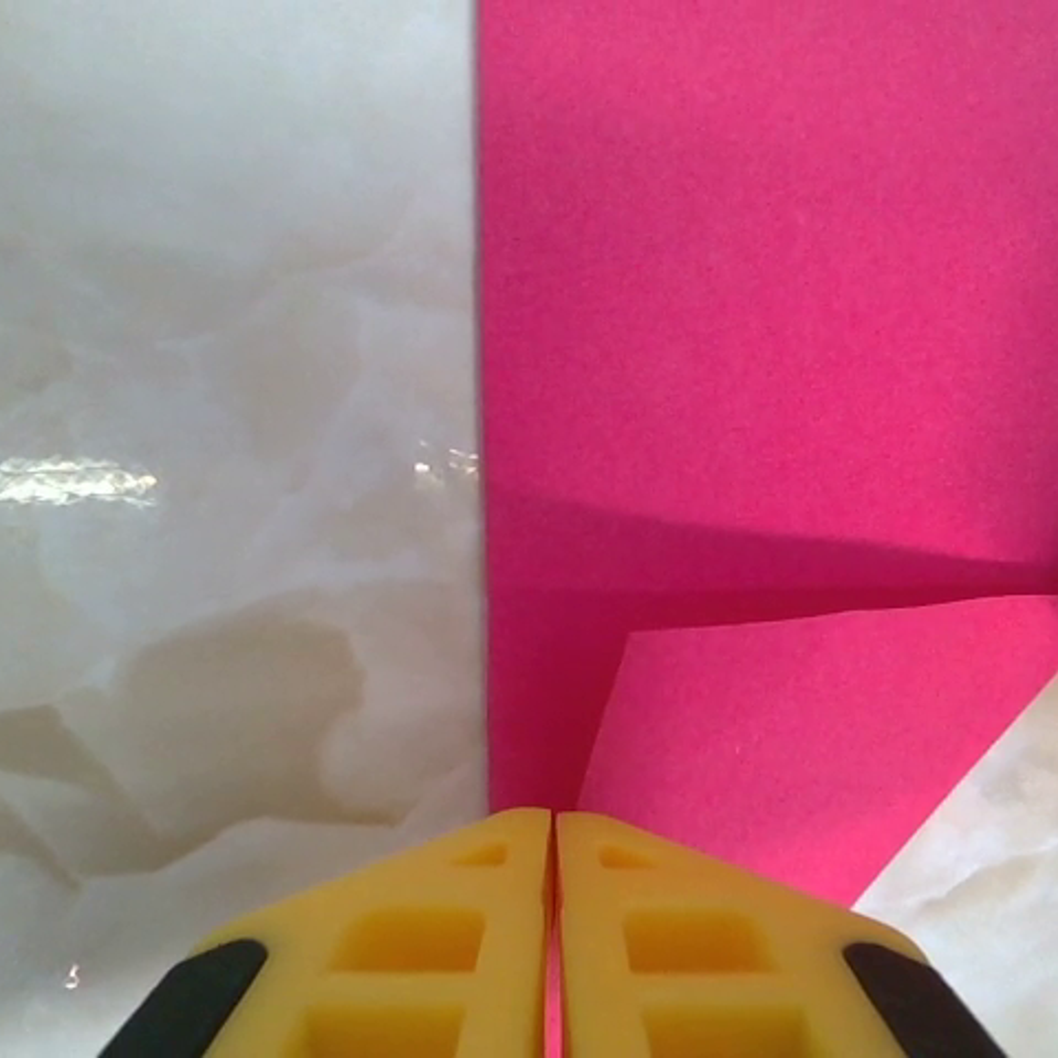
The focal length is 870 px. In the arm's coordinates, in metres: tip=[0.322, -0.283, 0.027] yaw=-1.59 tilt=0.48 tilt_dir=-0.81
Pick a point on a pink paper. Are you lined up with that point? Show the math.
Pink paper: pixel (743, 776)
Going straight down, the gripper lands at: (521, 805)
Error right in the picture: about 0.029 m
Error up in the picture: about 0.001 m
Picture right, in the arm's axes = (cos(yaw), sin(yaw)) = (cos(-1.59), sin(-1.59)) = (-0.019, -1.000)
Picture up, in the arm's axes = (-sin(yaw), cos(yaw)) = (1.000, -0.019)
Move = error right * picture right + error up * picture up = 0.029 * (-0.019, -1.000) + 0.001 * (1.000, -0.019) = (0.000, -0.029) m
New position = tip + move = (0.322, -0.283) + (0.000, -0.029) = (0.322, -0.312) m
Length of the move = sqrt(0.000^2 + (-0.029)^2) = 0.029 m
Lined up (within 0.02 m)? 0.029 >= 0.02, so no
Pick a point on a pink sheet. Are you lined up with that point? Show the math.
Pink sheet: pixel (807, 243)
Going straight down, the gripper lands at: (521, 805)
Error right in the picture: about 0.037 m
Error up in the picture: about 0.069 m
Picture right, in the arm's axes = (cos(yaw), sin(yaw)) = (cos(-1.59), sin(-1.59)) = (-0.019, -1.000)
Picture up, in the arm's axes = (-sin(yaw), cos(yaw)) = (1.000, -0.019)
Move = error right * picture right + error up * picture up = 0.037 * (-0.019, -1.000) + 0.069 * (1.000, -0.019) = (0.068, -0.038) m
New position = tip + move = (0.322, -0.283) + (0.068, -0.038) = (0.390, -0.321) m
Length of the move = sqrt(0.068^2 + (-0.038)^2) = 0.078 m
Lined up (within 0.02 m)? 0.078 >= 0.02, so no
